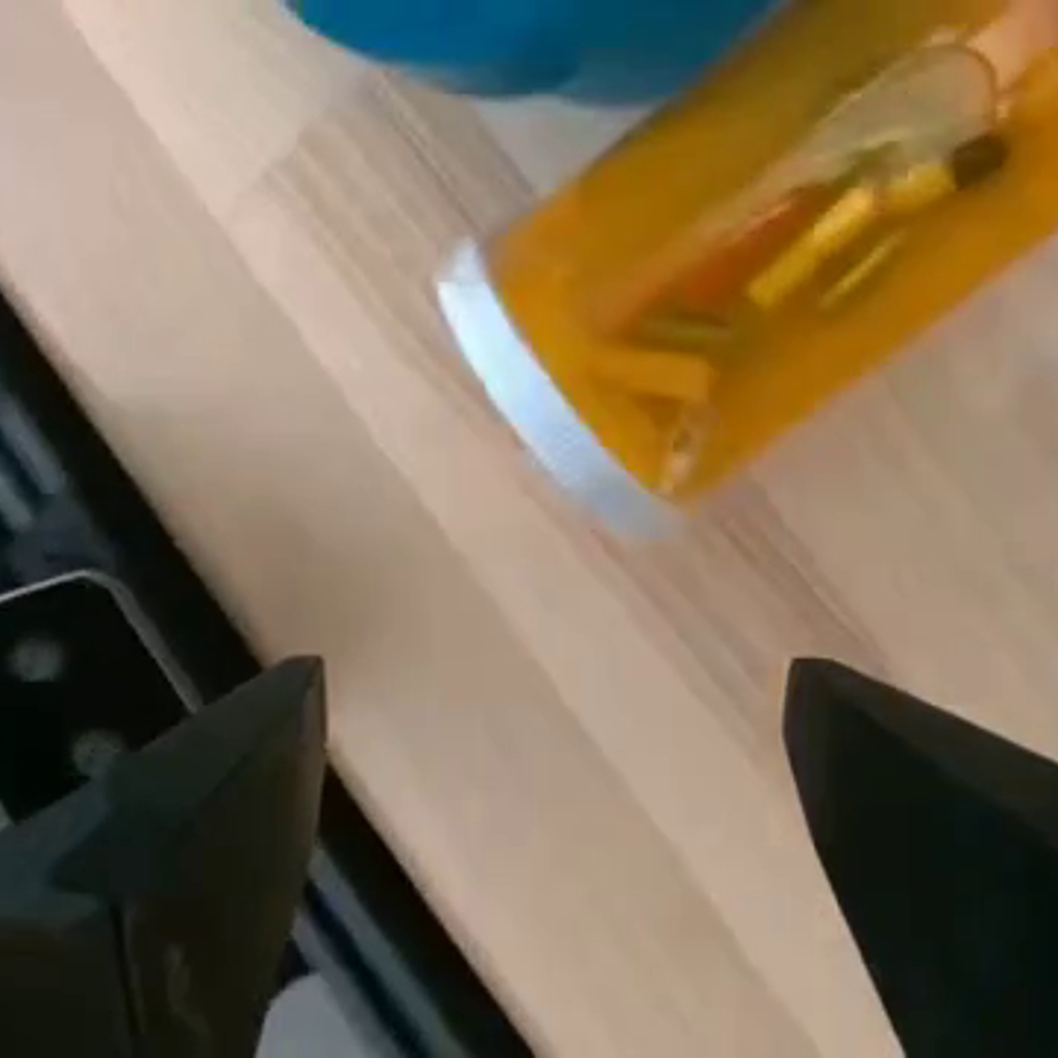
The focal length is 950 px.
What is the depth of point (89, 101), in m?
0.174
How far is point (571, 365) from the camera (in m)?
0.104
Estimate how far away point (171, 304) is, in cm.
17.6
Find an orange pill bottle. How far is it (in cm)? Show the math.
Position in the image: (809, 218)
Endpoints: (697, 89), (892, 350)
Span in the image = √((892 − 697)² + (350 − 89)²) = 326 px
Physical span ≈ 3.8 cm
Distance = focal length × physical span ÷ span in the image = 950 × 3.8 ÷ 326 = 11.1 cm
